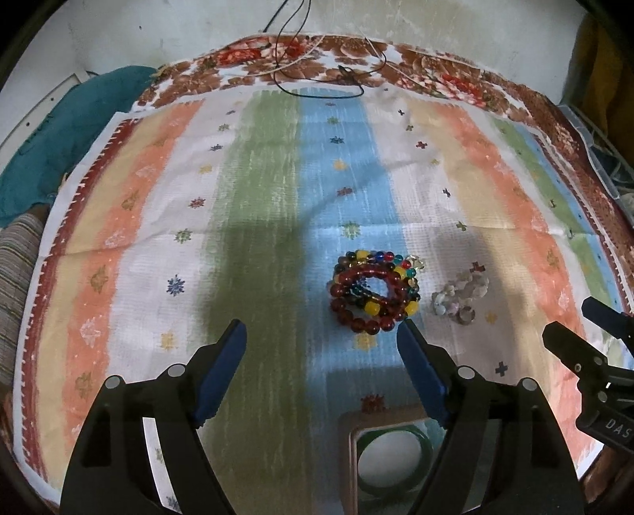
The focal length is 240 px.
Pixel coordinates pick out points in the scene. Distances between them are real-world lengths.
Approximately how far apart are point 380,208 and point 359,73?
0.47 m

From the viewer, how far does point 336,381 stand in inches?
7.38

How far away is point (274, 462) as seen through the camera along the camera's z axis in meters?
0.14

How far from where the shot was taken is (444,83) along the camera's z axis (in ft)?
1.64

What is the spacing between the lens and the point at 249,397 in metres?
0.17

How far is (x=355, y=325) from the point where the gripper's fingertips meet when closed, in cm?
8.9

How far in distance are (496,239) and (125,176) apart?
1.925 feet

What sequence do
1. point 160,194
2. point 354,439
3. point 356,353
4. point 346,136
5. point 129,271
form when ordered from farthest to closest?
point 346,136 → point 160,194 → point 129,271 → point 356,353 → point 354,439

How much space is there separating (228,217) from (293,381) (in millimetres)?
189

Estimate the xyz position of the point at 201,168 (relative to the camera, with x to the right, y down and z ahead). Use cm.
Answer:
(-17.4, -13.5, 30.5)

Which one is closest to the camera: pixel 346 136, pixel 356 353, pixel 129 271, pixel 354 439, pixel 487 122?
pixel 354 439

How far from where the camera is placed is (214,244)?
24.4cm

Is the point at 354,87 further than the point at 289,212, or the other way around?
the point at 354,87

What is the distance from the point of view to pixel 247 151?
32.2 cm

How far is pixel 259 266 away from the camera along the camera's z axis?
0.24 m

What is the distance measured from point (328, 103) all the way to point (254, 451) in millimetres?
527

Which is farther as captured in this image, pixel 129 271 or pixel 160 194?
pixel 160 194

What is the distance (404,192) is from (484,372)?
231 millimetres

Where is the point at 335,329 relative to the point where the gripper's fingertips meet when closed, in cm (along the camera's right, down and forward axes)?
(1.3, 2.6, 8.0)

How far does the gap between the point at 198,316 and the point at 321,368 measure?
0.405 feet

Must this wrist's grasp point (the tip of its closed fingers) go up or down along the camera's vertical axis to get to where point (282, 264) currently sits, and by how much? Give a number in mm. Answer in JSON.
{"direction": "up", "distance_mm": 32}

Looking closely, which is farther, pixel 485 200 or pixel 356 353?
pixel 485 200

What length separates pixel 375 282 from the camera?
0.755 feet

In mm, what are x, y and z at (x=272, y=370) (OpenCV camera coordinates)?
(-41, 91, 188)

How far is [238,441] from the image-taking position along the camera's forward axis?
0.15 m

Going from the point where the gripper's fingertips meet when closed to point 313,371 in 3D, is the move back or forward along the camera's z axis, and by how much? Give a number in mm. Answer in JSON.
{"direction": "forward", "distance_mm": 60}

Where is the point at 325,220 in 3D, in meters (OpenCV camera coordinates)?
(0.004, -0.045, 0.265)
